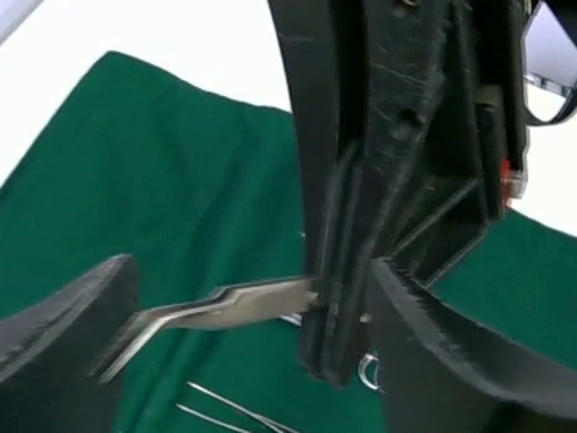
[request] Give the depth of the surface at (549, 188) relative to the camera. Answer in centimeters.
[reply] 71.8 cm or so.
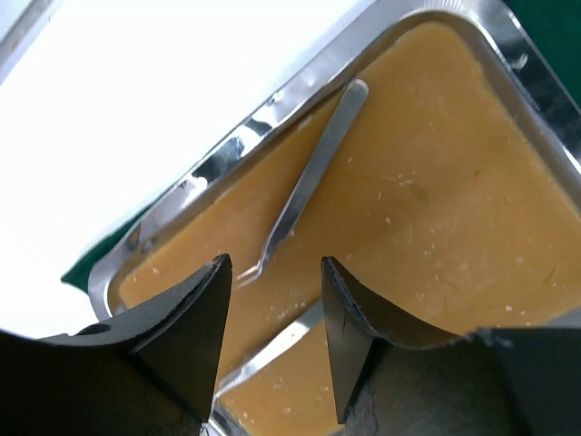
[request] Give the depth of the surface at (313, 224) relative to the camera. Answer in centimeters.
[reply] 18.4 cm or so.
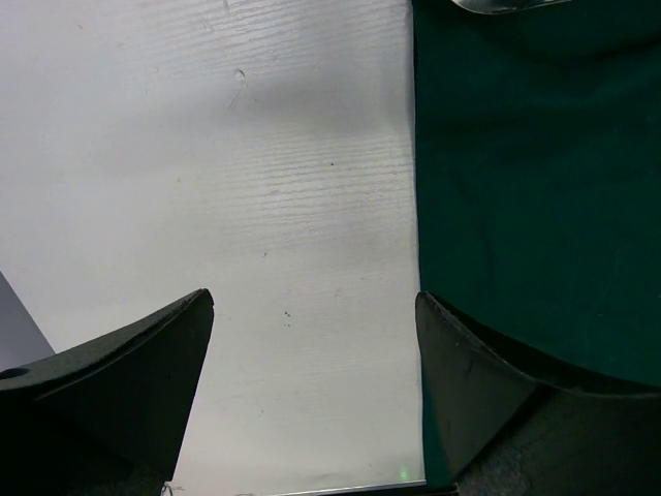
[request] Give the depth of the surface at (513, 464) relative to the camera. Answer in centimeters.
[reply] 7.1 cm or so.
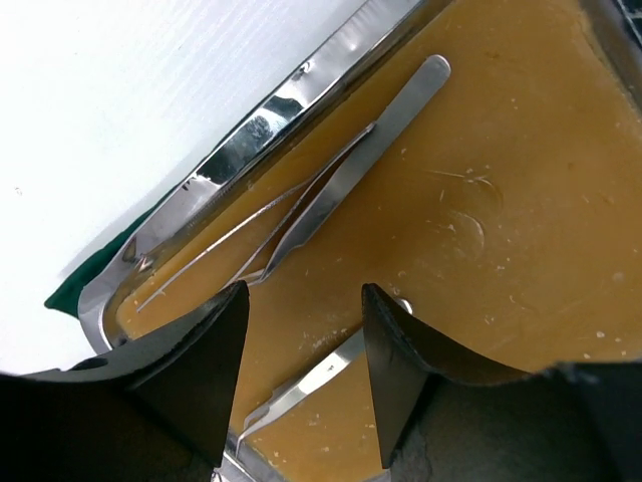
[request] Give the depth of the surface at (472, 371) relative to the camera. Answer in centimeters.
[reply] 6.8 cm or so.
